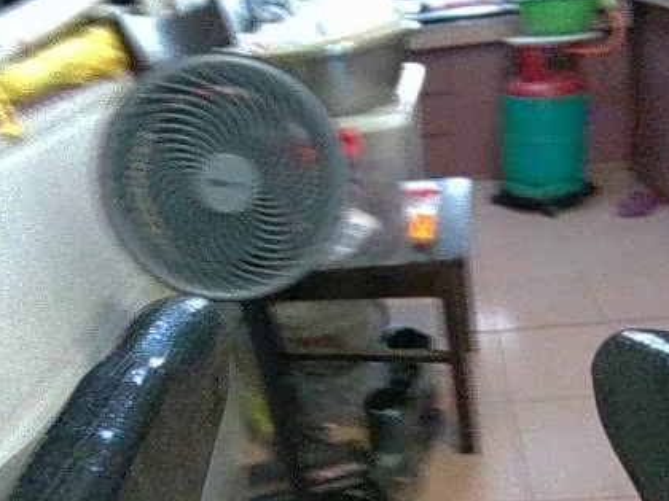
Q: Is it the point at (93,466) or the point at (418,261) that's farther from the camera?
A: The point at (418,261) is farther.
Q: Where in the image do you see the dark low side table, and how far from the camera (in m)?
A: (383,255), 1.017 metres
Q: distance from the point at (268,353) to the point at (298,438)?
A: Best guess: 0.156 metres.
